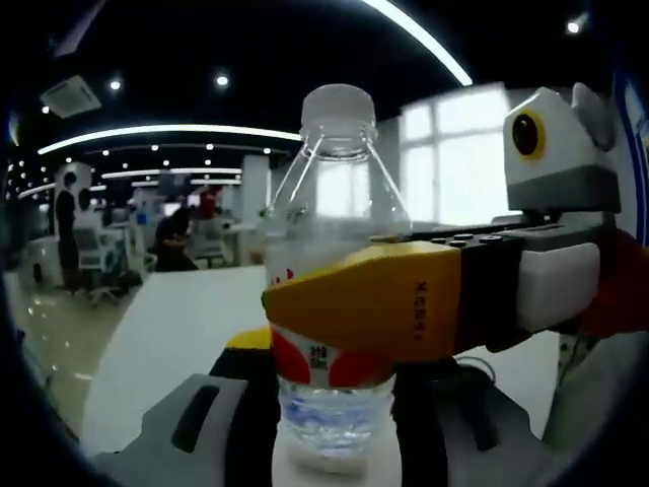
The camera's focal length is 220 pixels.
Is pixel (467, 151) nearer the camera than pixel (207, 174), or is it the reverse? -> pixel (467, 151)
Let me know how far beyond pixel (433, 220) pixel (210, 155) sits along the viewing direction. Report lengths in cm. Round it. Just the number. -> 220
Tell me how far it is between pixel (402, 187) and pixel (169, 140). Report lengths in cm. Round it. Just the number. -> 507
In this picture, how far from the camera is pixel (169, 140)? Report lengths in cm. Round it. Just the number. -> 355
Distance from camera to pixel (247, 261): does it exceed 600 cm? -> nope
What's the distance from my viewpoint to pixel (402, 187)? Report lengths in cm. Round it. Just the number. -> 297
Straight-line distance, pixel (433, 220) to pixel (247, 261)? Report lengths in cm. Round it. Just the number. -> 261
